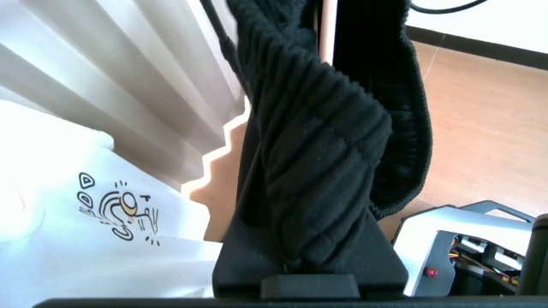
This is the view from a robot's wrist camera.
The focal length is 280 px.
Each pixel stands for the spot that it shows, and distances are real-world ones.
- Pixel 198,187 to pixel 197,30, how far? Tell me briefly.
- ~734mm
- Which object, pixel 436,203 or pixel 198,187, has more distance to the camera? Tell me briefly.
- pixel 198,187
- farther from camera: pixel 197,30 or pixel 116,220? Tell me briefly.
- Pixel 197,30, I'd say.
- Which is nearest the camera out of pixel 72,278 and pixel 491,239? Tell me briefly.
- It's pixel 72,278.
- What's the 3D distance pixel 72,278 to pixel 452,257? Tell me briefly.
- About 1101mm.
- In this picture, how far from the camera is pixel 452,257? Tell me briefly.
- That's 967mm.
